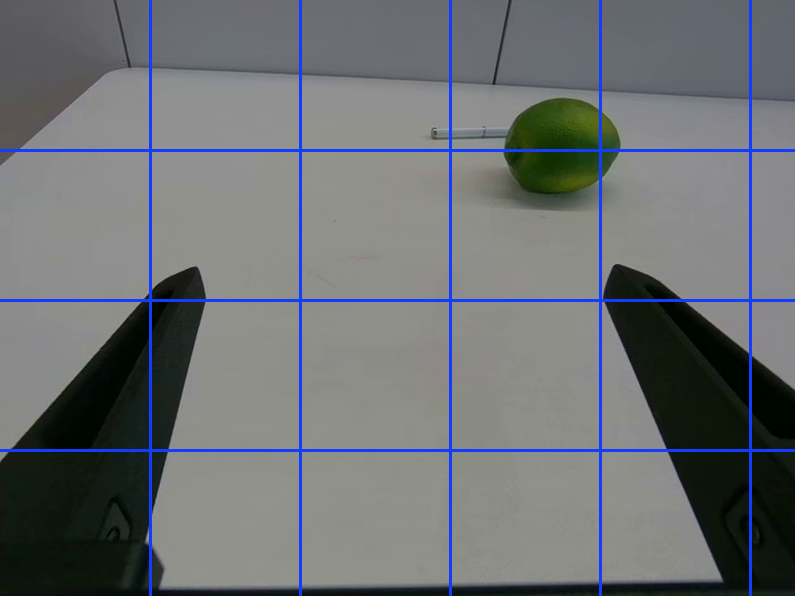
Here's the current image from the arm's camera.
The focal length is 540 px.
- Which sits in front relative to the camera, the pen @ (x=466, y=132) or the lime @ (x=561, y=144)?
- The lime.
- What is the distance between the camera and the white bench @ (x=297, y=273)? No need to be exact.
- 32 centimeters.
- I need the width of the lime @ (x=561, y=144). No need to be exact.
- 8 centimeters.
